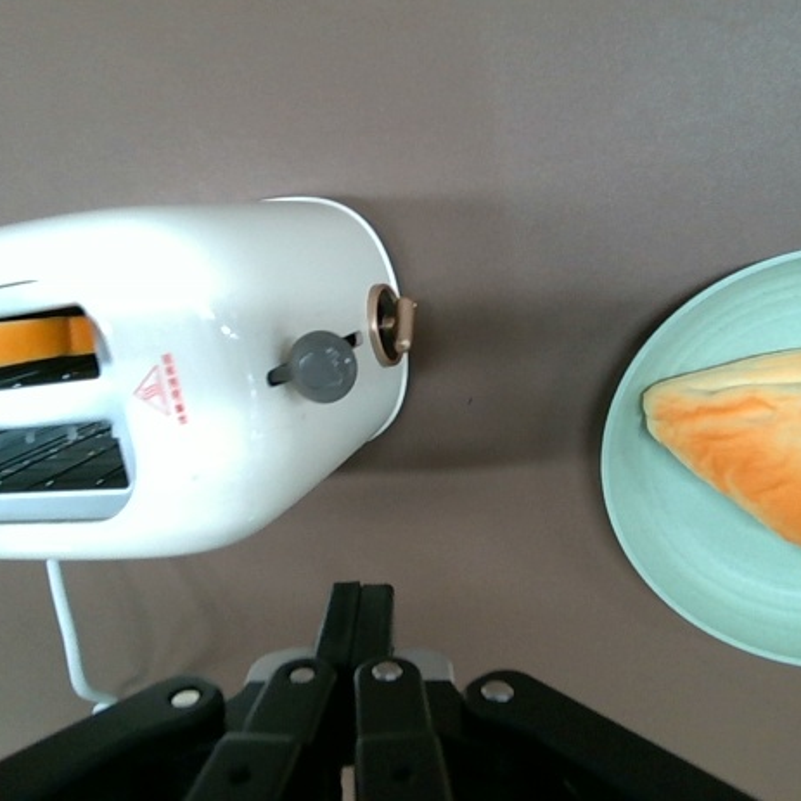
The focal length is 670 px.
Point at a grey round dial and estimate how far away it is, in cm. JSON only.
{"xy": [320, 365], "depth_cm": 21.9}
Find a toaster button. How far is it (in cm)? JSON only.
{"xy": [393, 326], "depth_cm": 32.1}
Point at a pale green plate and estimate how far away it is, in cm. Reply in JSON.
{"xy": [715, 557], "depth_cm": 33.9}
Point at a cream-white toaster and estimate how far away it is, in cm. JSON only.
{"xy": [198, 282], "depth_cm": 21.7}
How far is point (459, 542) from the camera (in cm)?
38.5
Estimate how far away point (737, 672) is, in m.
0.355
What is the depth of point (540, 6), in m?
0.303
